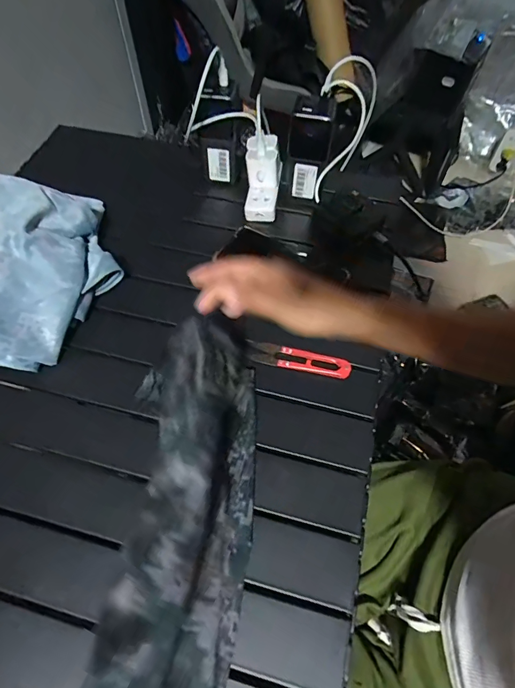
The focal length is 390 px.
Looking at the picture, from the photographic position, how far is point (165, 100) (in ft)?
3.54

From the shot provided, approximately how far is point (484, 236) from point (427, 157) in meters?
0.42

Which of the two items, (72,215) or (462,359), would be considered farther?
(72,215)

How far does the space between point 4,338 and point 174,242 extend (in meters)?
0.24

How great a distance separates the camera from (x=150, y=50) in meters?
0.98

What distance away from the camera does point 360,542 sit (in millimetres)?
354

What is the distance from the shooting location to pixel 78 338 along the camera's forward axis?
1.525 feet

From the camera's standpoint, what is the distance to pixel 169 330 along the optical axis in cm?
46.5

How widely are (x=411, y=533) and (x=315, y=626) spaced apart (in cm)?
14.0

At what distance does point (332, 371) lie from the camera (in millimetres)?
434

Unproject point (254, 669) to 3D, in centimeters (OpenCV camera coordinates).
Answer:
(-0.3, 25.4, 30.6)

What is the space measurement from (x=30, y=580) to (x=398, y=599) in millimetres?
349

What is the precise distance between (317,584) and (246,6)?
1.32 m

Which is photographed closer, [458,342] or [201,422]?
[201,422]

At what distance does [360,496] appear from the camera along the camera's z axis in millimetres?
371

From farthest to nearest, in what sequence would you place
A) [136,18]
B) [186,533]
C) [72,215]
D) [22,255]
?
[136,18] > [72,215] > [22,255] > [186,533]

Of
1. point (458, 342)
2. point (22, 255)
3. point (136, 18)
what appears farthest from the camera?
point (136, 18)

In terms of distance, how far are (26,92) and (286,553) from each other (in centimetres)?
166.3

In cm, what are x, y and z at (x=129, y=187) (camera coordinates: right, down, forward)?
(-19.2, -23.3, 58.4)

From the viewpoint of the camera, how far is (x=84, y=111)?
54.62 inches

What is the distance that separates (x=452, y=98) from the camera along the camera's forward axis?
1.06 meters

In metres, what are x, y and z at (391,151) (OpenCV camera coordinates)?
(0.413, -0.594, 1.208)

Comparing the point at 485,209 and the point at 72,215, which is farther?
the point at 485,209
